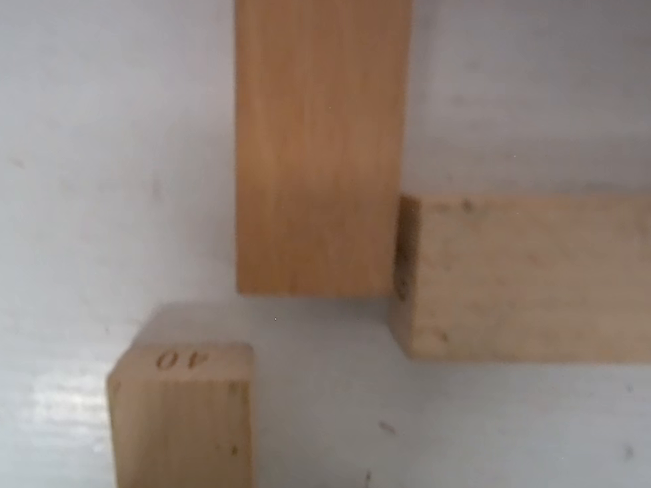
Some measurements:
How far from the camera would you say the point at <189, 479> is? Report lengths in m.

0.068 m

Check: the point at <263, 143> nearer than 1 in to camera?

no

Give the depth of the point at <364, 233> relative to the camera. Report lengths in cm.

6.9 cm

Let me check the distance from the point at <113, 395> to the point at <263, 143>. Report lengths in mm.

41 mm

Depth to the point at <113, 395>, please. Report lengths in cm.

6.2 cm

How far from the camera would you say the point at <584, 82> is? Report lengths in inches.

3.2 in

